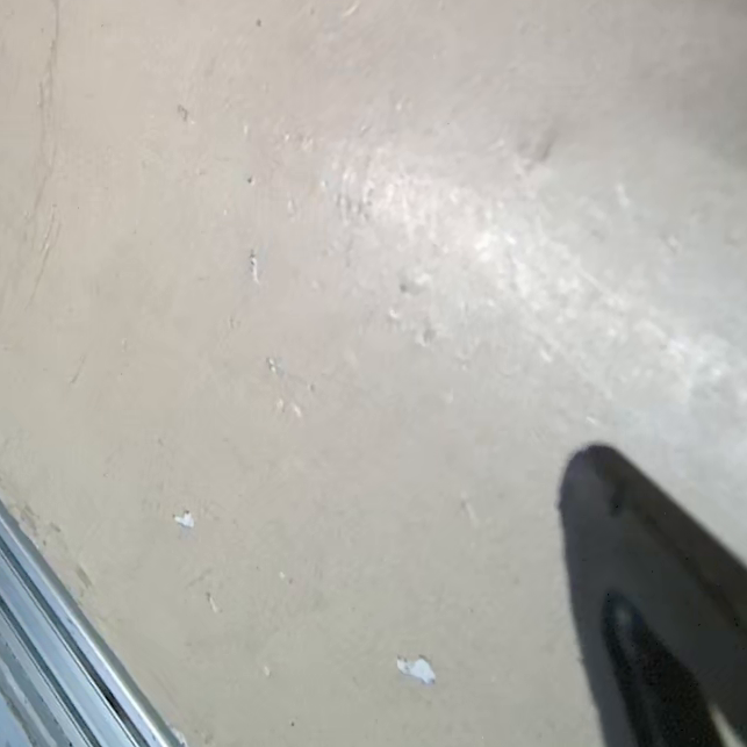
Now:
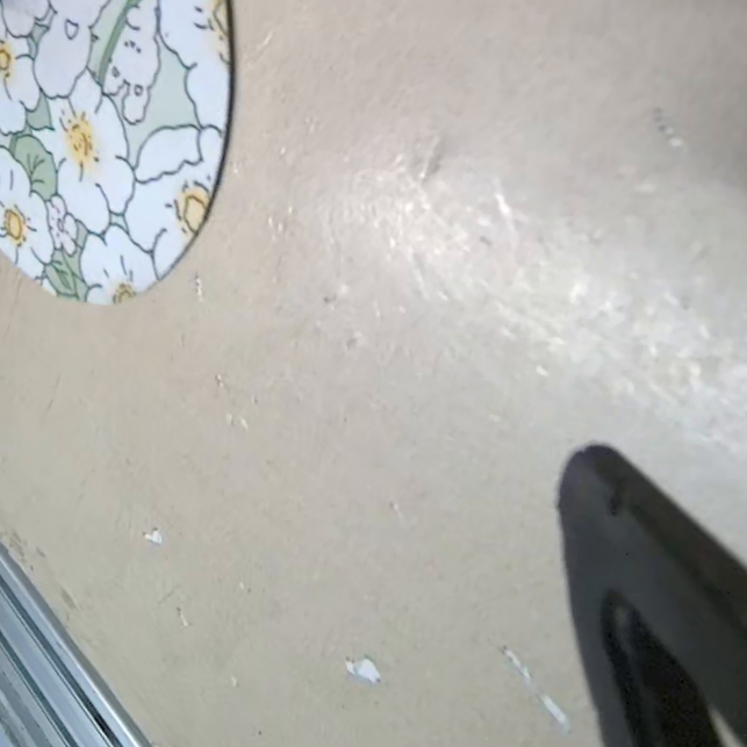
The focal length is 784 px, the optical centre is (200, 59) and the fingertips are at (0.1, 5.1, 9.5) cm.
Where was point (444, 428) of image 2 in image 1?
[532, 429]
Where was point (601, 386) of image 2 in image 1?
[724, 394]
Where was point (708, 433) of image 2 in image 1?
out of view
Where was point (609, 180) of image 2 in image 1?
out of view
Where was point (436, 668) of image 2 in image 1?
[502, 673]
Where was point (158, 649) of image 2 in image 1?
[183, 633]
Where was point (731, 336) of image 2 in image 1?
out of view
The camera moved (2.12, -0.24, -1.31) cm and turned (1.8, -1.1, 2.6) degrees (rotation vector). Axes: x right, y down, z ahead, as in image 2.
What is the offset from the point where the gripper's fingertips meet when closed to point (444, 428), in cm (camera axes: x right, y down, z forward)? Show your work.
Match in image 1: (532, 429)
Lens distortion: small
With the camera's turn undone = (532, 429) rotated by (-1.8, 1.1, -2.6) degrees = (573, 447)
Parallax in x = 573 - 444 = 129 px
Pixels from centre = 573 - 200 = 373 px
Depth = (focal length * move right - pixels from centre * move ahead) / parallax = (784 * 2.12 - 373 * (-1.31)) / 129 = (1662.08 - (-488.63)) / 129 = 2150.71 / 129 = 16.7 cm
Right of the camera: about 5.2 cm
Down from the camera: about 7.3 cm
Offset = (right, down, depth) - fingertips = (5.2, 7.3, 16.7) - (0.1, 5.1, 9.5) = (5.1, 2.2, 7.2) cm
If I closed now, would that point be between the fingertips? no
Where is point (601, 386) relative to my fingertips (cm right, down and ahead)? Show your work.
Match in image 1: (724, 394)
Lens distortion: small
With the camera's turn undone = (724, 394) rotated by (-1.8, 1.1, -2.6) degrees = (769, 403)
Parallax in x = 769 - 601 = 168 px
Pixels from centre = 769 - 200 = 569 px
Depth = (focal length * move right - pixels from centre * move ahead) / parallax = (784 * 2.12 - 569 * (-1.31)) / 168 = (1662.08 - (-745.39)) / 168 = 2407.47 / 168 = 14.3 cm
Right of the camera: about 7.3 cm
Down from the camera: about 5.6 cm
Offset = (right, down, depth) - fingertips = (7.3, 5.6, 14.3) - (0.1, 5.1, 9.5) = (7.2, 0.5, 4.8) cm
If I closed now, would that point be between the fingertips? no
